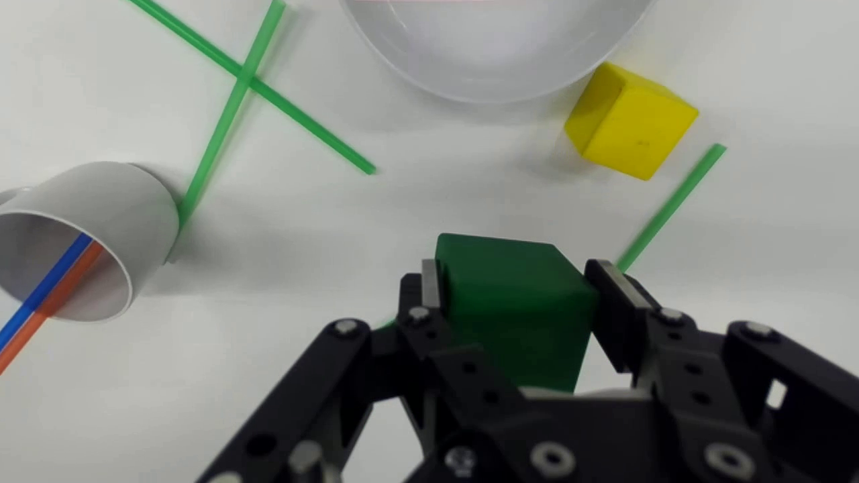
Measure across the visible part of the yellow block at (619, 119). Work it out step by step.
True size ~ 6.7 cm
Endpoints: (580, 97), (671, 149)
Size in the image = sqrt((671 - 580)**2 + (149 - 97)**2) = 105 px
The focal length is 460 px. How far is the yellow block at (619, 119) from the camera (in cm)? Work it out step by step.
Distance = focal length * true size / size in the image = 460 * 6.7 / 105 = 29.4 cm
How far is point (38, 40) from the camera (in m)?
0.302
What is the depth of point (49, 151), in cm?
34.6
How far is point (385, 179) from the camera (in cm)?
35.3
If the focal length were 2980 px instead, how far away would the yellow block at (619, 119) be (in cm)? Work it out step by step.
Distance = focal length * true size / size in the image = 2980 * 6.7 / 105 = 190.2 cm
